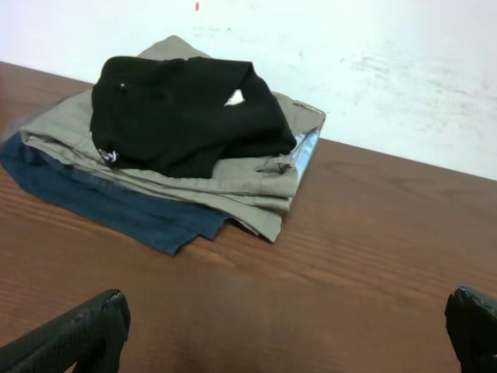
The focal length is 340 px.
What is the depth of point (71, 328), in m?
0.071
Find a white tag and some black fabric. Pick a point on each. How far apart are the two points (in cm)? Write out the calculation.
White tag: pixel (235, 99), depth: about 41.4 cm
Black fabric: pixel (168, 128), depth: about 33.3 cm
Difference across the image: about 7.3 cm
Depth difference = 41.4 - 33.3 = 8.1 cm
Straight-line distance = sqrt(difference across the image^2 + depth difference^2) = sqrt(7.3^2 + 8.1^2) = 10.9 cm
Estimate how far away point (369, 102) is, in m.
0.561
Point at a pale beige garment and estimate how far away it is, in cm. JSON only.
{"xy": [249, 190], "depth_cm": 33.6}
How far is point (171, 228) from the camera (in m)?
0.326
